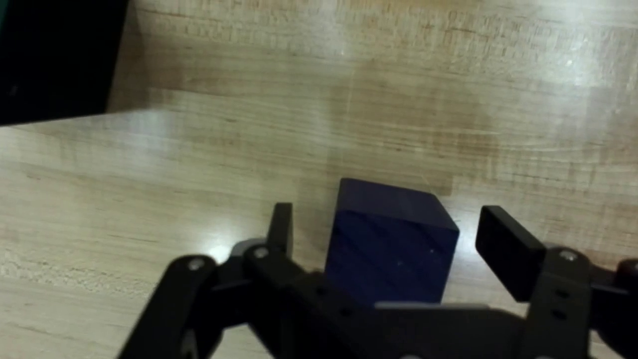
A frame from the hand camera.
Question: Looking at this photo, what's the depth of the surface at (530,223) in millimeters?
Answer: 188 millimeters

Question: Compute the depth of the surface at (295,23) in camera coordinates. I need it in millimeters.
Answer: 177 millimeters

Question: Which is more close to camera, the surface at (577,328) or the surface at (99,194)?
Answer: the surface at (577,328)

